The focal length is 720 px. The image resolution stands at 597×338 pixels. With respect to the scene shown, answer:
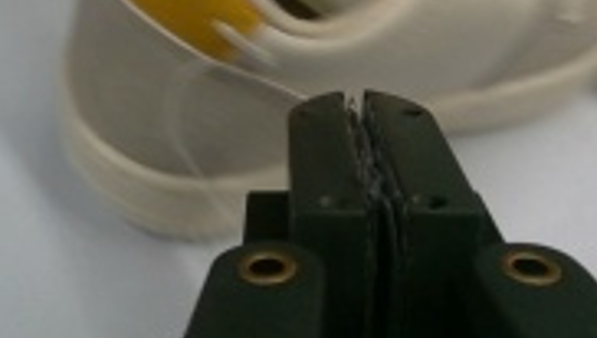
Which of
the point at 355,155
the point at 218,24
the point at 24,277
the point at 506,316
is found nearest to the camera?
the point at 506,316

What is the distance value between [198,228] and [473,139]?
0.08 metres

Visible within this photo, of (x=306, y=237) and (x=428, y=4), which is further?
(x=428, y=4)

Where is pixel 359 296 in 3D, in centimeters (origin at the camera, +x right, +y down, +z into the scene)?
(0.6, 1.4, 7.7)

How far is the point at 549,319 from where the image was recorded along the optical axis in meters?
0.06

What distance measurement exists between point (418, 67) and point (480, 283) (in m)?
0.08

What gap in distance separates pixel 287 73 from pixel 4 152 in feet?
0.26

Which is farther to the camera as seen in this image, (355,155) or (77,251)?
(77,251)

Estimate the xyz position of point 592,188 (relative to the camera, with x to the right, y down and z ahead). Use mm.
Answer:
(74, 5, 181)

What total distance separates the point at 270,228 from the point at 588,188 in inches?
4.82

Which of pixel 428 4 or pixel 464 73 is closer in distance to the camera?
pixel 428 4

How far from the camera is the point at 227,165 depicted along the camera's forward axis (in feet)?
0.44

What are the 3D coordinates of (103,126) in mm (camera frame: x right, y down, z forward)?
(-37, -8, 134)

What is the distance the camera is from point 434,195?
7.9 cm

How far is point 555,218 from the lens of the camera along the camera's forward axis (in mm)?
174

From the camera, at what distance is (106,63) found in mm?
126

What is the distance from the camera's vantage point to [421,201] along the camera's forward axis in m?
0.08

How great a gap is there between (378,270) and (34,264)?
9.4 centimetres

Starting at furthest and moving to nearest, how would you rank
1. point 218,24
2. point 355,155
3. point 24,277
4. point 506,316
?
point 24,277, point 218,24, point 355,155, point 506,316

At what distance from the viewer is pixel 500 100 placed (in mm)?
170

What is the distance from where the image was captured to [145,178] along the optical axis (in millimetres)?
136

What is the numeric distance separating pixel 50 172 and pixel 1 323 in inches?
1.41

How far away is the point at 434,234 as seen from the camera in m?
0.07
